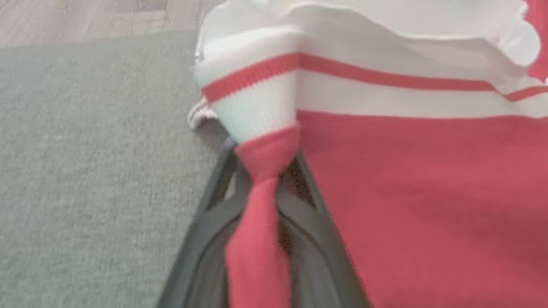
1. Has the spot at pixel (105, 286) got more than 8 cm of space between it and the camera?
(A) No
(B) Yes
(B) Yes
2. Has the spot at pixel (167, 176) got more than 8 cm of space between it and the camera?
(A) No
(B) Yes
(B) Yes
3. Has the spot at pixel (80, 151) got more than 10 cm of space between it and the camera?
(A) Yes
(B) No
(A) Yes
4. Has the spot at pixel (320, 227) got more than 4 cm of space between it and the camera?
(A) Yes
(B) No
(A) Yes
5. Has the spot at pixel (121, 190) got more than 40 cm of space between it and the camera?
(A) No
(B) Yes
(A) No
